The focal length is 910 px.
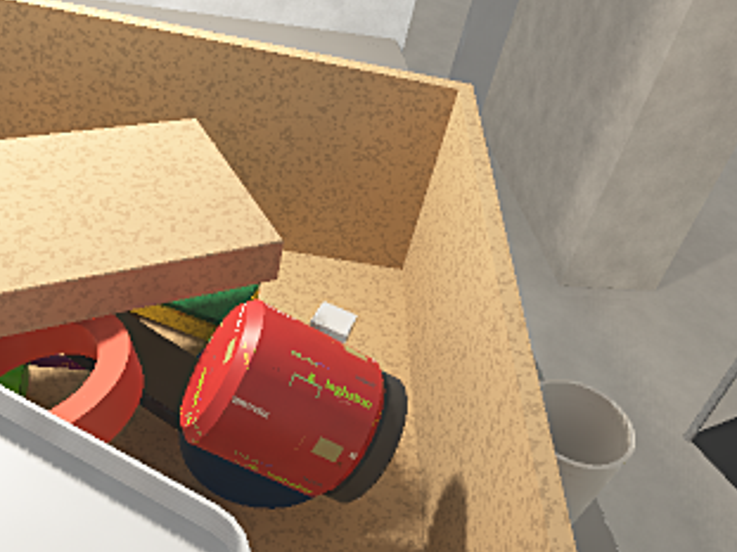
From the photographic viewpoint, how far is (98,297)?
1.538 ft

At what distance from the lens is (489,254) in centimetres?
51.5

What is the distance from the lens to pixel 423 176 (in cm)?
70.4

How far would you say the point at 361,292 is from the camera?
726 millimetres

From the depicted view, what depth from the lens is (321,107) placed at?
66.6cm

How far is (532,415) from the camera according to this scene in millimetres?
417

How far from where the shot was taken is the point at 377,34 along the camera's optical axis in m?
1.108

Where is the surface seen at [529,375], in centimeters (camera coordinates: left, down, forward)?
(-7.8, 4.8, 43.8)

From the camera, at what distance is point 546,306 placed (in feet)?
6.237

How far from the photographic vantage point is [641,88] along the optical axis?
170.9 centimetres
